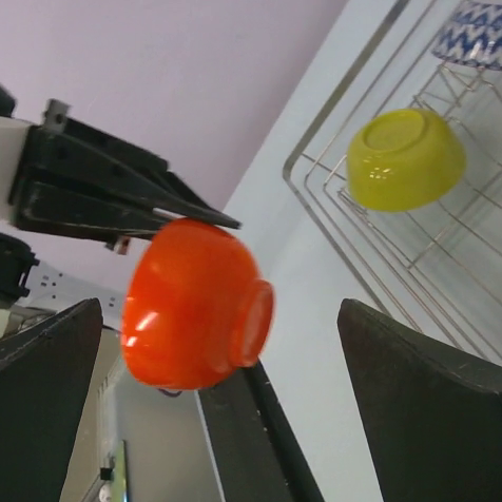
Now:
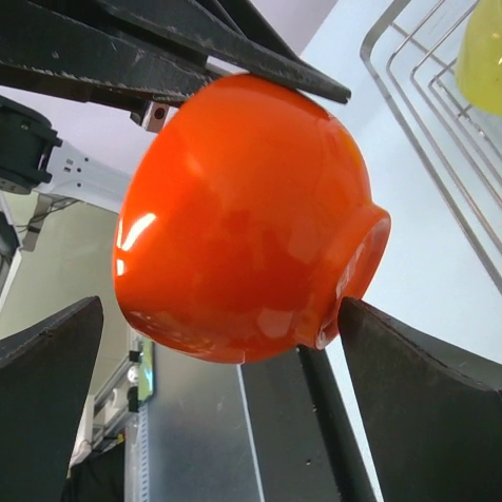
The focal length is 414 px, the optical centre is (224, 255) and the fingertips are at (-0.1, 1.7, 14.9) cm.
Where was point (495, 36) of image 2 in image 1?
[365, 161]
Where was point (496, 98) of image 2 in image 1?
[376, 200]
